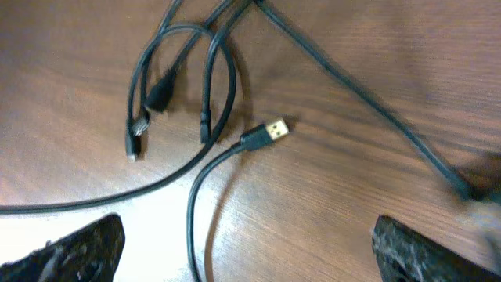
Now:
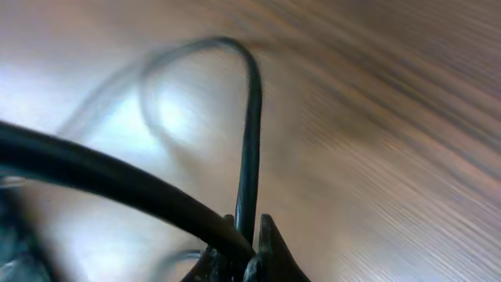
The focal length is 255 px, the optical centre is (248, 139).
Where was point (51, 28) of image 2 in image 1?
[117, 169]
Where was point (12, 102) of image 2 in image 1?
hidden
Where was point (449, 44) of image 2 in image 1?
out of view
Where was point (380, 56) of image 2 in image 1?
[482, 132]
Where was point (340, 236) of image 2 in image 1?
out of view
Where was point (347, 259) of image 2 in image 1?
out of view
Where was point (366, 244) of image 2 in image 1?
out of view
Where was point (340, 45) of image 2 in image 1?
[431, 131]
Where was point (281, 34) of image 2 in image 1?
[361, 133]
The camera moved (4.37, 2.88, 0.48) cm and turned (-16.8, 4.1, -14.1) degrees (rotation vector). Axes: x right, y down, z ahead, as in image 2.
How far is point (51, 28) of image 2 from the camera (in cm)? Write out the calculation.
Same point in image 1: (117, 169)
Lens distortion: small
Without the rotation = (117, 169) rotated by (16.8, -4.1, 14.1) degrees = (95, 56)
Parallax in x = 95 - 51 = 44 px
Pixels from centre = 95 - 248 = -153 px
Depth = (focal length * move right - pixels from centre * move ahead) / parallax = (255 * 4.37 - (-153) * 0.48) / 44 = (1114.35 - (-73.44)) / 44 = 1187.79 / 44 = 27.0 cm
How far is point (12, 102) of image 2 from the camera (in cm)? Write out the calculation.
Same point in image 1: hidden, so can't triangulate
Depth by eye ≈ 31.2 cm
